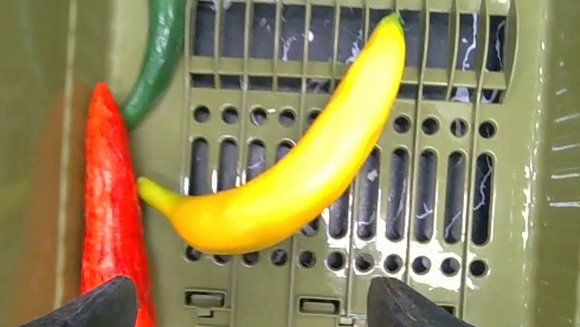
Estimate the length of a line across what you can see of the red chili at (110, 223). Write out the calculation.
Actual span ~ 2.8 cm
Endpoints: (84, 227), (140, 220)
Apparent span = sqrt((140 - 84)**2 + (227 - 220)**2) = 56 px
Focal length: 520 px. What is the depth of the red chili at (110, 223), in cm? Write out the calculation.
Depth = focal length * actual span / apparent span = 520 * 2.8 / 56 = 26.0 cm
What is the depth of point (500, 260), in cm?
28.5
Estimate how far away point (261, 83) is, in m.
0.286
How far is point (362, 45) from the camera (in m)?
0.280
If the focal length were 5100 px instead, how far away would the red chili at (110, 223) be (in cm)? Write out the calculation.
Depth = focal length * actual span / apparent span = 5100 * 2.8 / 56 = 255.0 cm
